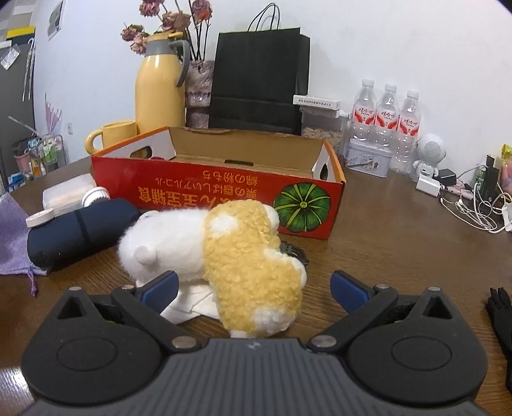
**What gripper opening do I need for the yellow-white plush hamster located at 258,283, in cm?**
4.8

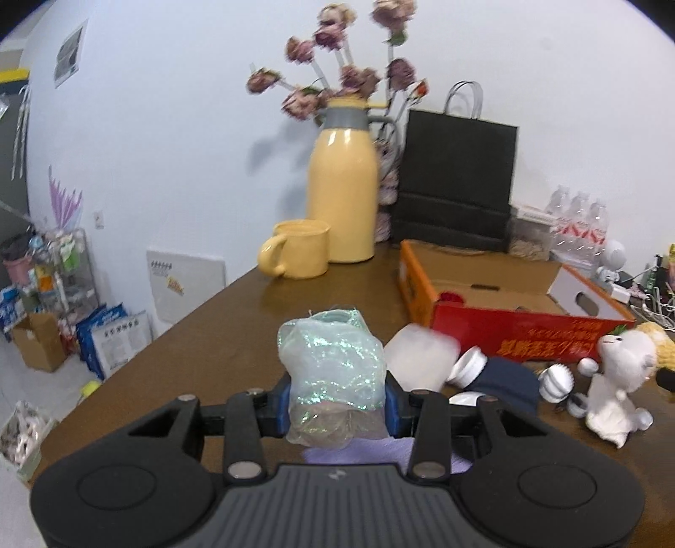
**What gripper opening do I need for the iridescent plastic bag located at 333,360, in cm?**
3.9

